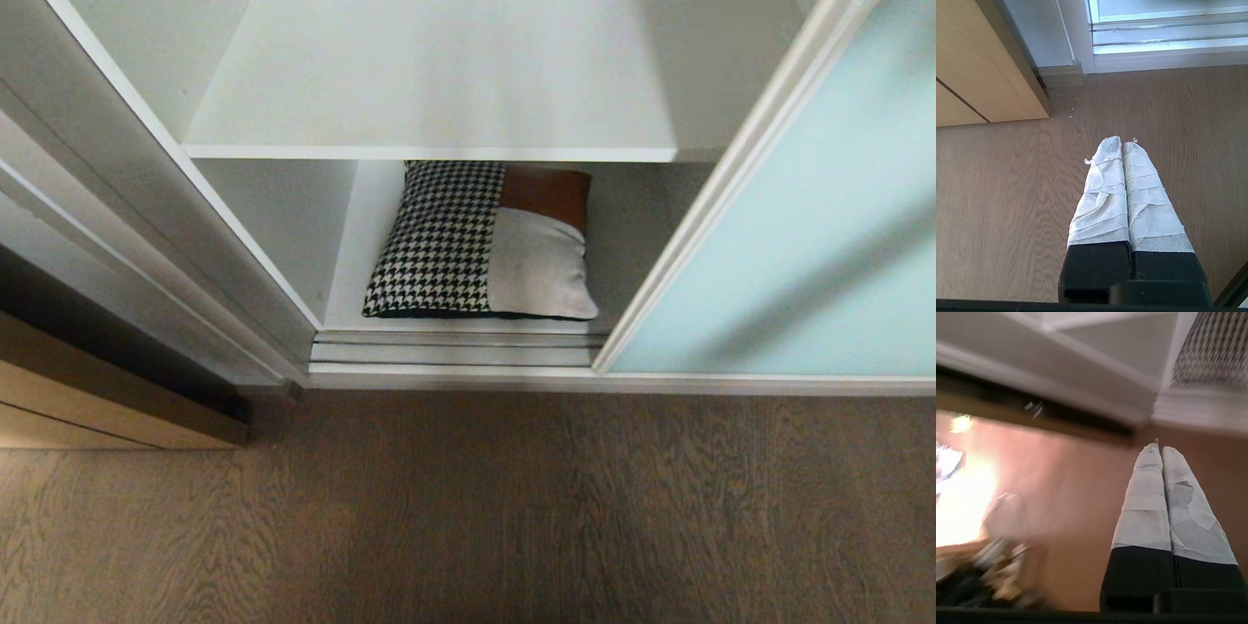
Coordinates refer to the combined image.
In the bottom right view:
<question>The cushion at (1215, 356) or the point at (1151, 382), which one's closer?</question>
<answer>the cushion at (1215, 356)</answer>
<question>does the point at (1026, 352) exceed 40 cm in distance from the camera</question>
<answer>yes</answer>
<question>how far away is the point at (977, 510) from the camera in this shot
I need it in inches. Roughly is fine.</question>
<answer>approximately 91 in</answer>
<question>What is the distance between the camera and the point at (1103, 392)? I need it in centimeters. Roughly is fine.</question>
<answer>approximately 84 cm</answer>
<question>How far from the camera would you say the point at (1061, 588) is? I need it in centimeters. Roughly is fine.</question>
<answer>approximately 142 cm</answer>
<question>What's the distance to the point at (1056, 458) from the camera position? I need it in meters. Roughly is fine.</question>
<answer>approximately 1.53 m</answer>
